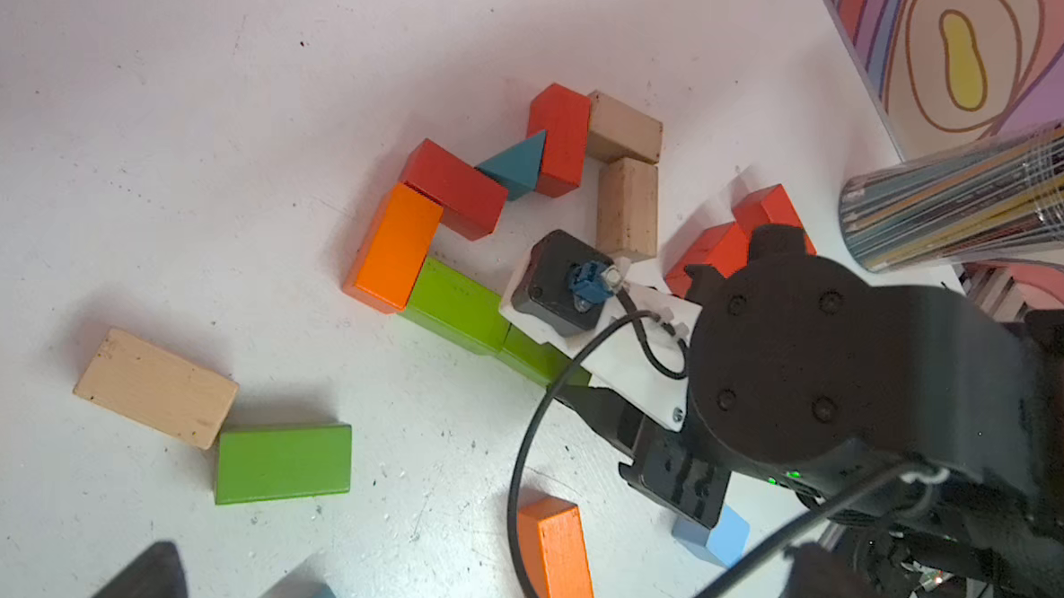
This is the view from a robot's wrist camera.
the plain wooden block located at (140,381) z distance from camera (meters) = 0.26
